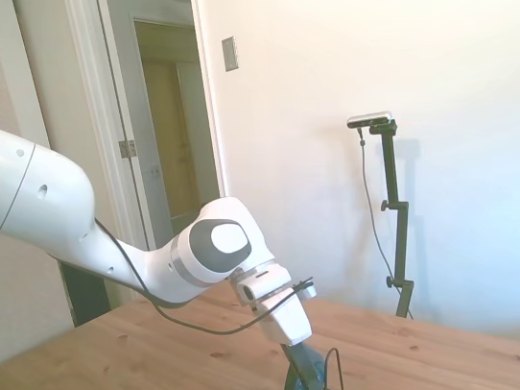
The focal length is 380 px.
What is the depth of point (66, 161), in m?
0.428
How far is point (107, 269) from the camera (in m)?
0.537
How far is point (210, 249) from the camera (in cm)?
52.1
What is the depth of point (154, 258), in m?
0.591
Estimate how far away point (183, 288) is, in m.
0.562
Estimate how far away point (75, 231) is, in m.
0.436
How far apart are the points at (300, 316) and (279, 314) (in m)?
0.030
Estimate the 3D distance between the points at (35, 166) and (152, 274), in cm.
24.2
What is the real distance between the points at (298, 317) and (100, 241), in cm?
29.9
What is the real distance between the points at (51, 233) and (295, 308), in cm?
32.2
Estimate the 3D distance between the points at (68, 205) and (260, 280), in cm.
27.6
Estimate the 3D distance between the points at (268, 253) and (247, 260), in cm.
4.4
